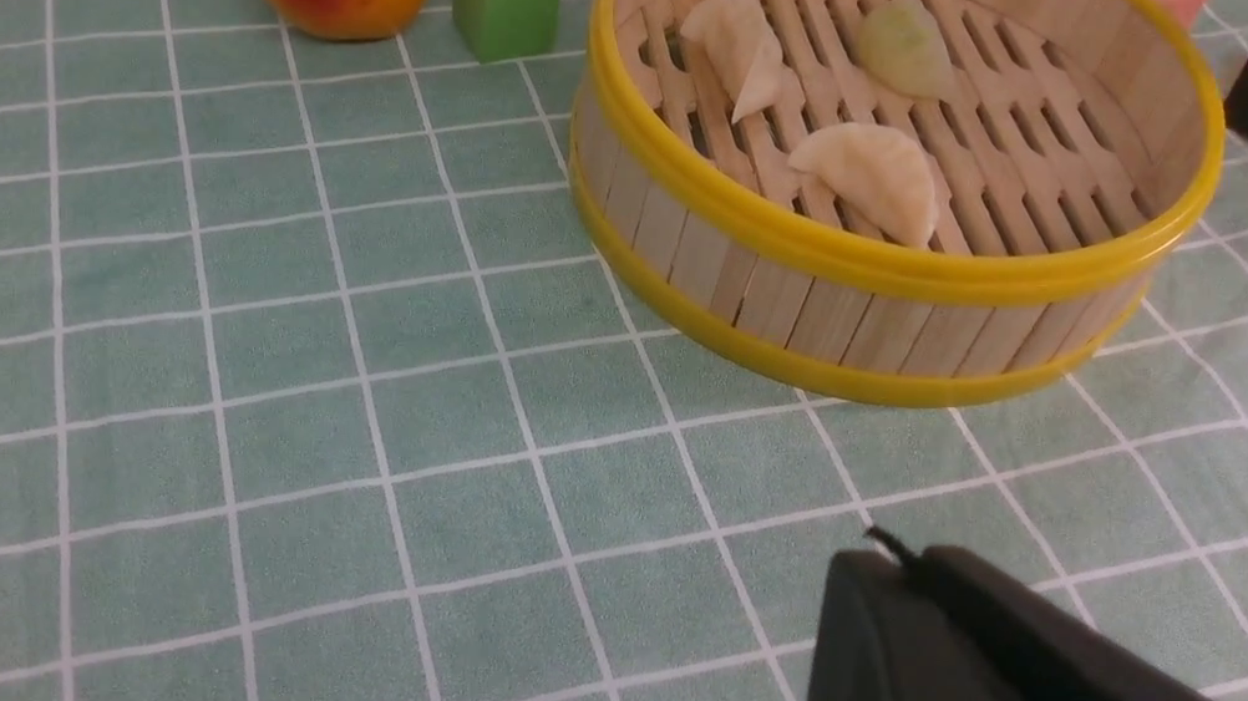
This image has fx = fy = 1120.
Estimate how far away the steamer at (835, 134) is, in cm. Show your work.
Real span ≈ 20.5 cm
Edges: (578, 87), (1210, 203)
Span in the image = √((1210 − 578)² + (203 − 87)²) = 643 px
Distance from the camera = focal length × real span / span in the image = 1120 × 20.5 / 643 = 35.7 cm
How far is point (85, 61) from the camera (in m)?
0.469
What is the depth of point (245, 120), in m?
0.451
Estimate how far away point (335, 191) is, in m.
0.428
